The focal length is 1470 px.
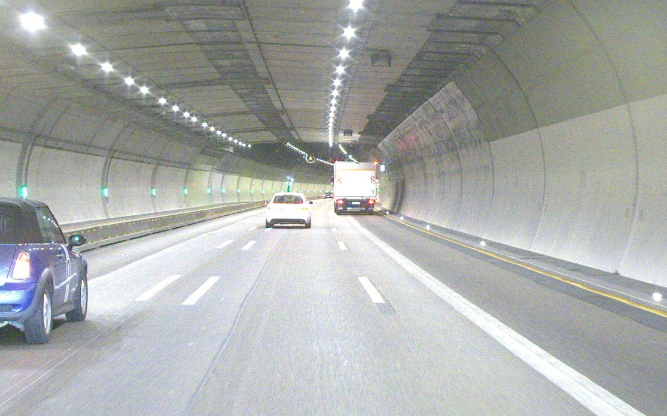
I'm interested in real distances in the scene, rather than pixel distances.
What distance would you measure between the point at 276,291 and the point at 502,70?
1788cm

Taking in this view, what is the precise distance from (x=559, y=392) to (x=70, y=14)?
69.0 feet

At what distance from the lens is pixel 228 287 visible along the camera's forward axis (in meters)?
22.5

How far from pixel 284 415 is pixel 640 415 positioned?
95.5 inches

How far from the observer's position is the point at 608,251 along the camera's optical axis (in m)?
27.7

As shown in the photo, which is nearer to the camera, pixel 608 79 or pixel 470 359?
pixel 470 359

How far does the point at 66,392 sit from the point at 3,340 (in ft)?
7.52

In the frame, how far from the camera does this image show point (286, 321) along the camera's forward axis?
1693 centimetres

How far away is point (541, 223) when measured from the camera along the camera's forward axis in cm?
3679

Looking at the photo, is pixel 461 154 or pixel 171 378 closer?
pixel 171 378

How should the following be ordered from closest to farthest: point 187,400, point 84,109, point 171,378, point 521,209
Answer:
point 187,400, point 171,378, point 521,209, point 84,109

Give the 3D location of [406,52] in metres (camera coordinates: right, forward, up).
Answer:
(1.96, 39.59, 4.15)

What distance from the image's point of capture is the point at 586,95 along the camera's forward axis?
29517mm

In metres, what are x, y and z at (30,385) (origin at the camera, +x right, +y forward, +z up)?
(-2.34, 11.36, -1.37)

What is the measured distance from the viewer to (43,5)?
28.6 m

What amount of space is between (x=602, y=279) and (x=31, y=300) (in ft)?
42.4

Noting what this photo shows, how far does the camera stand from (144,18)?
104 ft

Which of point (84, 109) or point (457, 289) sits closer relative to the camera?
point (457, 289)

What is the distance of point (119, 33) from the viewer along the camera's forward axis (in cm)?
3446

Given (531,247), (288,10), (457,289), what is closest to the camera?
(457,289)

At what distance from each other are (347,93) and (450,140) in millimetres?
6961

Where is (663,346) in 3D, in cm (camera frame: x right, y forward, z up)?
(323, 1444, -135)

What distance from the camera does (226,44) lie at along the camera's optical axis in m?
38.5
